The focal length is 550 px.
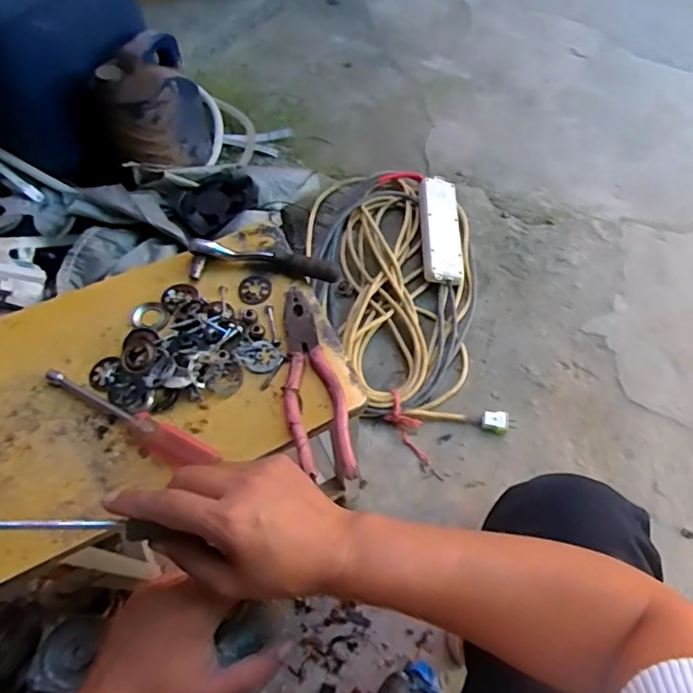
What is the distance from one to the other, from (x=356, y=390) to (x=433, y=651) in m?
0.499

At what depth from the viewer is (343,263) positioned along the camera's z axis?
1074 mm

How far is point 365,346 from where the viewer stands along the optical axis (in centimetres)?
100.5

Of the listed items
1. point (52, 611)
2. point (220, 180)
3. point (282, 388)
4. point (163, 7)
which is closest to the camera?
point (282, 388)

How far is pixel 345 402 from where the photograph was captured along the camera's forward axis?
1.603 feet

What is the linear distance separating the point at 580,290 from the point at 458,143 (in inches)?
18.61

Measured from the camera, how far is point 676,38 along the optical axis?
1466mm

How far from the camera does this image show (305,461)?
0.468 meters

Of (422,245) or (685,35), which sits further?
(685,35)

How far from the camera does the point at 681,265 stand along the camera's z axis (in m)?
1.047

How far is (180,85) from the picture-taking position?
39.65 inches

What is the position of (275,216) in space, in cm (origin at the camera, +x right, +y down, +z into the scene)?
(-13.0, -24.6, 104.8)

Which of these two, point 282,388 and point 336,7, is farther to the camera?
point 336,7

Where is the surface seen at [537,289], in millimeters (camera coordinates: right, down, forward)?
(392, -117, 1072)

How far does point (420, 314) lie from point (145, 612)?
723mm

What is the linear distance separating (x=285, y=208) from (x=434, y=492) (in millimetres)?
593

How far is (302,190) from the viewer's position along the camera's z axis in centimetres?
107.2

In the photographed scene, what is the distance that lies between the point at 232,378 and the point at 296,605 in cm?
45.7

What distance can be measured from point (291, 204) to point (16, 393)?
67.0 cm

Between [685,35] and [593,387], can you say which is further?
[685,35]

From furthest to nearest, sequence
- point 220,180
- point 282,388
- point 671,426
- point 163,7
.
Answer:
point 163,7, point 220,180, point 671,426, point 282,388

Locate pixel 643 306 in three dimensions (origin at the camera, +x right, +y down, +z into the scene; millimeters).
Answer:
(581, -77, 1001)

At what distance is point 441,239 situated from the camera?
1.050 metres
